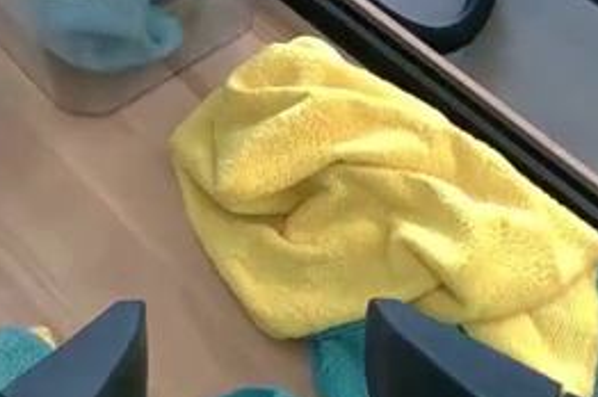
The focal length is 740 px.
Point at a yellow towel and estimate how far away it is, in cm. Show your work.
Position in the image: (352, 201)
Edge pixels: (184, 121), (594, 365)
Apparent span = √((594 − 184)² + (365 − 121)²) = 477 px
Real span ≈ 23.4 cm
Distance = focal length × real span / apparent span = 740 × 23.4 / 477 = 36.3 cm
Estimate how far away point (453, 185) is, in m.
0.36
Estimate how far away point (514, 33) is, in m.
1.67
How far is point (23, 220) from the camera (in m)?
0.40
